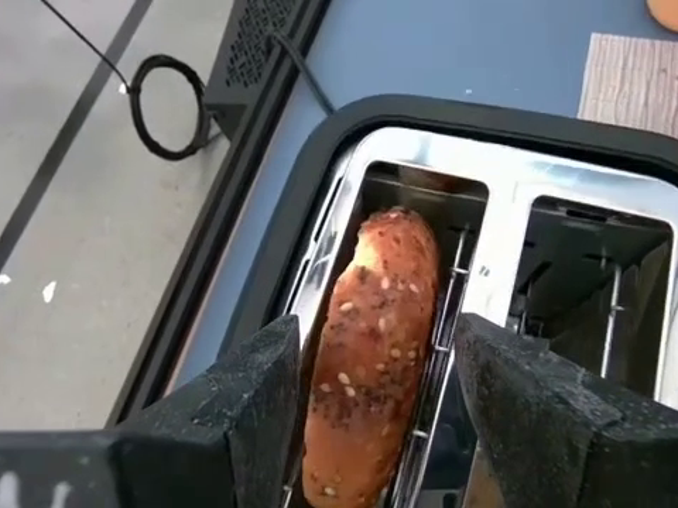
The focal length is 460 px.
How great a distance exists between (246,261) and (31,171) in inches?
59.65

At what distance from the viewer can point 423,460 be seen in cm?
10.1

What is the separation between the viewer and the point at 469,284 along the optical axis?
0.362ft

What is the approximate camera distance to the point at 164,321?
300 millimetres

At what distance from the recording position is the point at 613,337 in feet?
0.382

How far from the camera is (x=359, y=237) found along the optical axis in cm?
12.0

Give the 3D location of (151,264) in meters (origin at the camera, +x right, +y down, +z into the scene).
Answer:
(-0.532, 0.031, 1.303)

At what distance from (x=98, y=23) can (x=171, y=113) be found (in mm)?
589

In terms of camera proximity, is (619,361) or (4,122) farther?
(4,122)

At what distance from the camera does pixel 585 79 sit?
326 millimetres

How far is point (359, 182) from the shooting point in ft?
0.413

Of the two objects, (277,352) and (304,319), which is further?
(304,319)

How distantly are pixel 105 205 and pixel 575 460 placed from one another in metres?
1.539

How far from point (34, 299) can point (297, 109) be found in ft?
4.310

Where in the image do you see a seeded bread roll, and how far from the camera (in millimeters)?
(370, 346), 100 millimeters

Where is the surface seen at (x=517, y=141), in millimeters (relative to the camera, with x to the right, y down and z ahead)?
(50, -31, 127)

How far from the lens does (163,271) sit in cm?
128.8

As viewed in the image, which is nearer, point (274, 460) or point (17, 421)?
point (274, 460)
